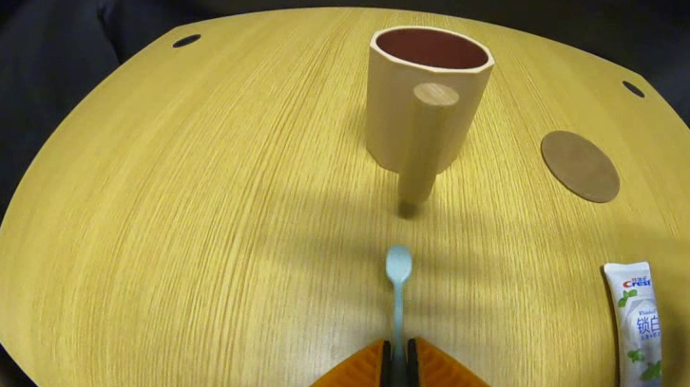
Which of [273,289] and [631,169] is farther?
[631,169]

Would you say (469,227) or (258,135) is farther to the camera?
(258,135)

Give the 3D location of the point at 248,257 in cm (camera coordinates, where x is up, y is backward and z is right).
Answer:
(-4.3, -17.7, -6.1)

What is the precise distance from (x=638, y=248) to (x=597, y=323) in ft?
0.303

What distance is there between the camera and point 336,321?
15.1 cm

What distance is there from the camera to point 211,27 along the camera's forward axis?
447 millimetres

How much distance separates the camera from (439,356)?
0.110 metres

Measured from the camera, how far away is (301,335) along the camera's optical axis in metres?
0.147

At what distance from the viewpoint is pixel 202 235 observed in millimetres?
188

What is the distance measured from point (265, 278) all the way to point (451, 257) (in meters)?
0.112

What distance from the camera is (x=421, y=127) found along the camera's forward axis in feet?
0.415

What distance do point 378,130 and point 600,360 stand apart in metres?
0.229

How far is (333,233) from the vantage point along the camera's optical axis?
18.4 cm

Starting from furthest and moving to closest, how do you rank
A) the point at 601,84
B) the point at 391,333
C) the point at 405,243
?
the point at 601,84 > the point at 405,243 > the point at 391,333

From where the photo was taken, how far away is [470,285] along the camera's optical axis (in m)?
0.156

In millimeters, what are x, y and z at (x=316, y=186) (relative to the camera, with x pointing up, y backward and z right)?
(6, -208, -19)

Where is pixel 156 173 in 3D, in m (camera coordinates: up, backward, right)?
(0.024, -0.226, -0.164)

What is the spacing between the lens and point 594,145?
0.742ft

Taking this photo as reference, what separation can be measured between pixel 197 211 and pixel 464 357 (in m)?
0.201

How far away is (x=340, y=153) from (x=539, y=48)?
0.416 meters

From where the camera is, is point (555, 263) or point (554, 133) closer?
point (555, 263)

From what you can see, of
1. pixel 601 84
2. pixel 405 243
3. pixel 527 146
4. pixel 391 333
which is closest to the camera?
pixel 391 333

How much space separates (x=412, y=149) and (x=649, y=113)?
1.578 feet
